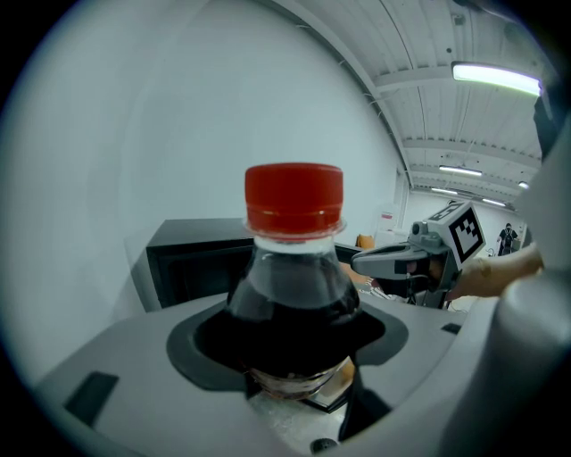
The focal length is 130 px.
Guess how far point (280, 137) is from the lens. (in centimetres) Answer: 67.6
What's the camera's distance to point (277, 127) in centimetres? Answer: 65.0
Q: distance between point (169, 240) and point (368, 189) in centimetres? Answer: 194.7
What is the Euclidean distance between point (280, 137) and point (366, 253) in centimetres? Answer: 74.9
